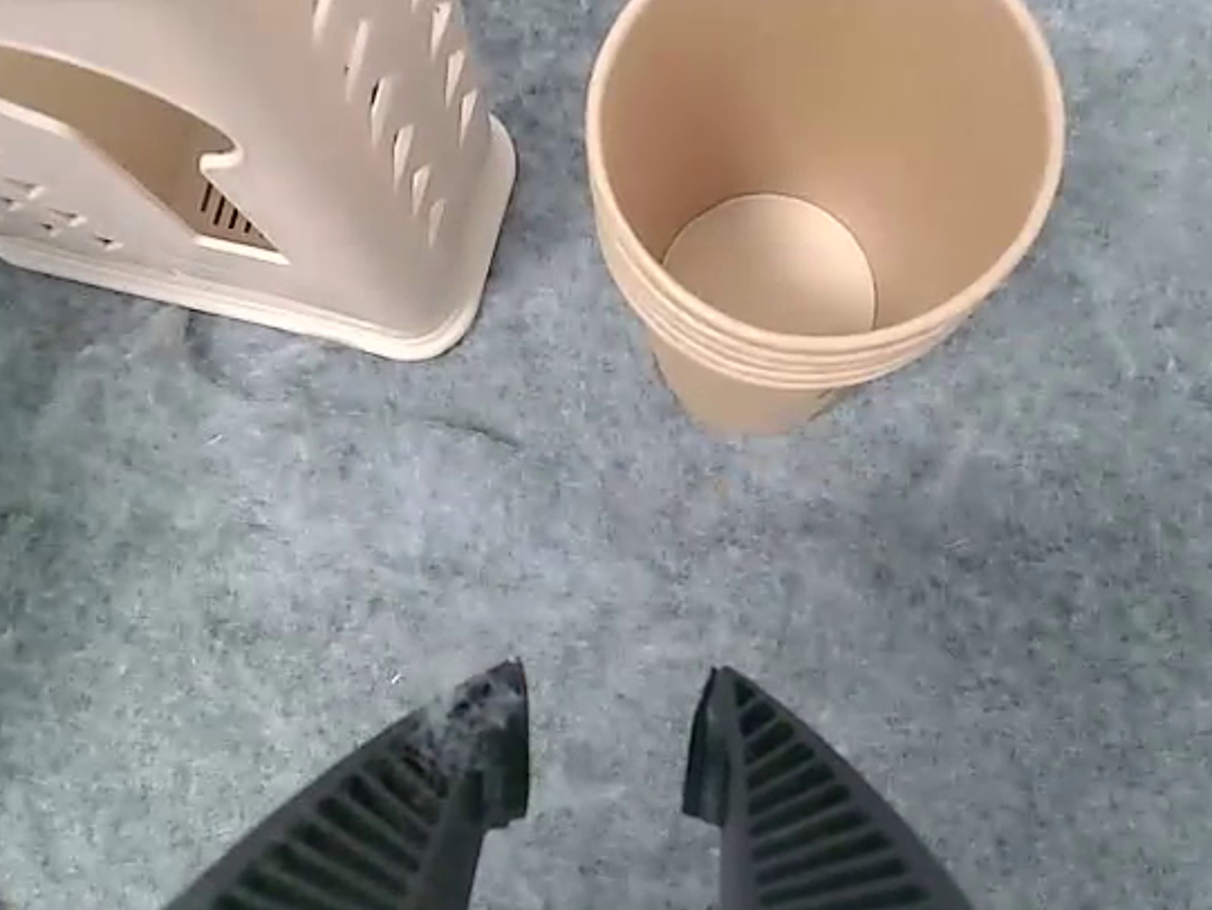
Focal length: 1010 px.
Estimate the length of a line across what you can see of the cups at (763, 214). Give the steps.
Actual span ≈ 6.9 cm
Opposite edges: (597, 214), (1047, 214)
Apparent span = 1047 - 597 = 450 px
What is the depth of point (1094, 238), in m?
0.26
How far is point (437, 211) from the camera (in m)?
0.23
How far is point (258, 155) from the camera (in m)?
0.17
